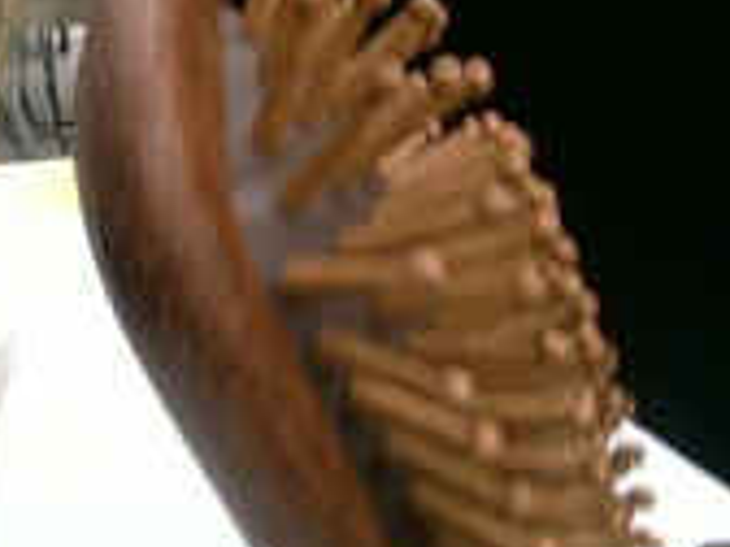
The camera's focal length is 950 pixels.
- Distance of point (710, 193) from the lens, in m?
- About 1.27 metres
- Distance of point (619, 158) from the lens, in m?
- About 1.34 metres
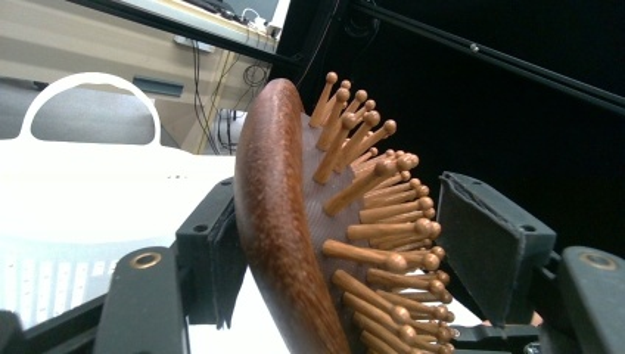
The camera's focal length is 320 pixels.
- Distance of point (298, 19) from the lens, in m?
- About 1.32 metres
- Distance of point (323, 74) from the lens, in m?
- About 1.46 metres
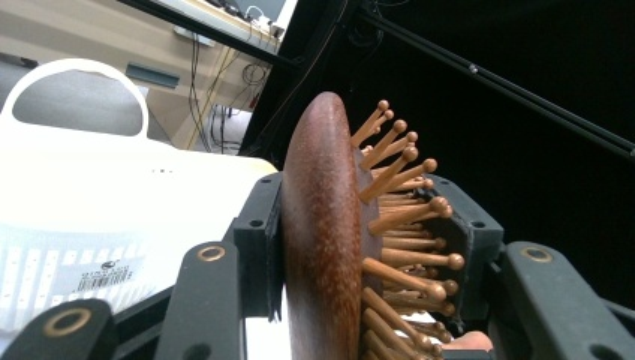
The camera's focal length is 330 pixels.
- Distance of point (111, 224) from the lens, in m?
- About 0.20 metres
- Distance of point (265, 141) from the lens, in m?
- About 1.53 metres
